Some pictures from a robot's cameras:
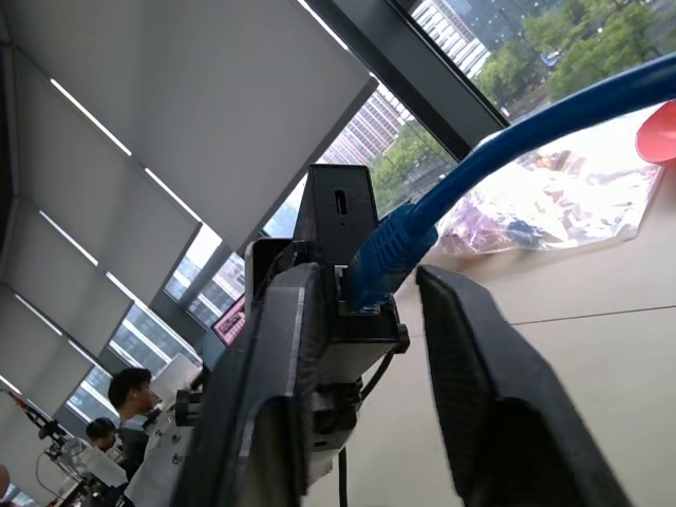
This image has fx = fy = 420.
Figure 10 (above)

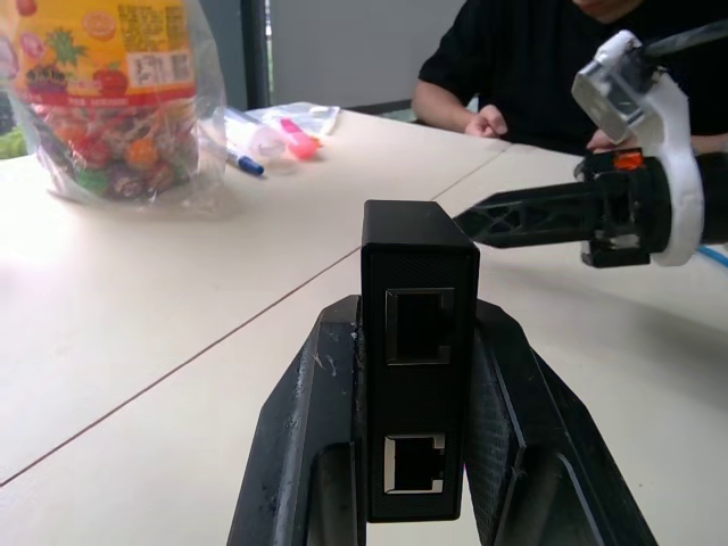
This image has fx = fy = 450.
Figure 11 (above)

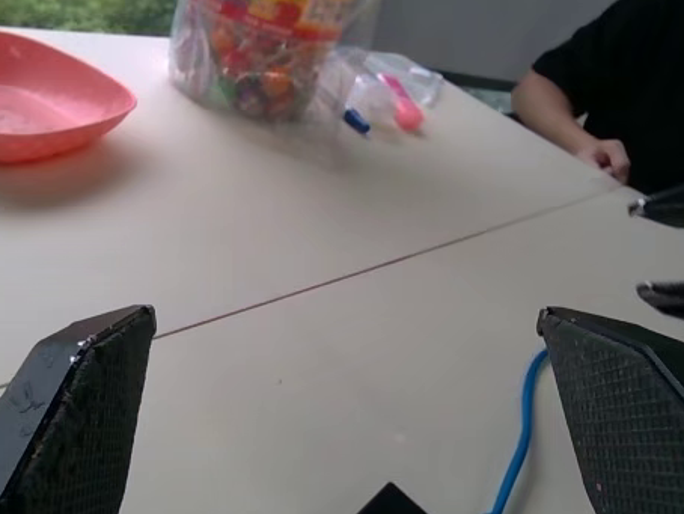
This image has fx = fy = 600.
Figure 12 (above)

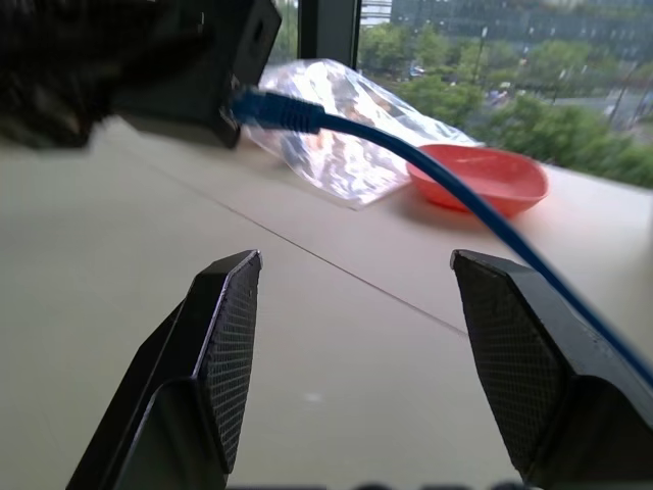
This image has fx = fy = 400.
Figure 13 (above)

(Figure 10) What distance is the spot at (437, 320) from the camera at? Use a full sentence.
The distance from the camera to the spot at (437, 320) is 3.2 in.
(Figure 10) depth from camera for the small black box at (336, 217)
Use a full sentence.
The z-distance from the camera to the small black box at (336, 217) is 5.7 in.
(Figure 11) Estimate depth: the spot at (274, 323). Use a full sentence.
The distance between the lens and the spot at (274, 323) is 9.4 in.
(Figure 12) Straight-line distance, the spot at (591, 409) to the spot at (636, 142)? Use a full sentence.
A string stretched from the spot at (591, 409) to the spot at (636, 142) would measure 38.1 in.
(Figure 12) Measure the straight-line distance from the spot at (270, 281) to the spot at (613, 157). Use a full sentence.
The direct distance between the spot at (270, 281) and the spot at (613, 157) works out to 26.2 in.
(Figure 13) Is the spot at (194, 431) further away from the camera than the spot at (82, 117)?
No
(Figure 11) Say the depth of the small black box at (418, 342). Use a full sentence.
Along the camera's viewing axis, the small black box at (418, 342) is 3.0 in out.
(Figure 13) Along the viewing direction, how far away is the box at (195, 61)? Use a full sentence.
From the lens, the box at (195, 61) is about 4.9 in away.
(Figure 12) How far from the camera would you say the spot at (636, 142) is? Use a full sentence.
The spot at (636, 142) sits 37.1 in from the camera.
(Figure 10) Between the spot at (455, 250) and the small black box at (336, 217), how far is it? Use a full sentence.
The small black box at (336, 217) and the spot at (455, 250) are 17.4 in apart.
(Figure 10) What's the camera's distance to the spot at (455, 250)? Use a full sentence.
From the look of it, the spot at (455, 250) is 21.8 in from the camera.
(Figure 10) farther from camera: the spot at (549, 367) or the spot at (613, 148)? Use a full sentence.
Comparing the spot at (613, 148) and the spot at (549, 367), the more distant object is the spot at (613, 148).
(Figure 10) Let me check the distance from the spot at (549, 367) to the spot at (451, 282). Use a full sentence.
From the spot at (549, 367) to the spot at (451, 282) it is 0.9 in.
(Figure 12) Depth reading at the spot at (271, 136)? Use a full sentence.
The spot at (271, 136) has a depth from the camera of 19.5 in.
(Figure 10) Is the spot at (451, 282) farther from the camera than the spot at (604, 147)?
No
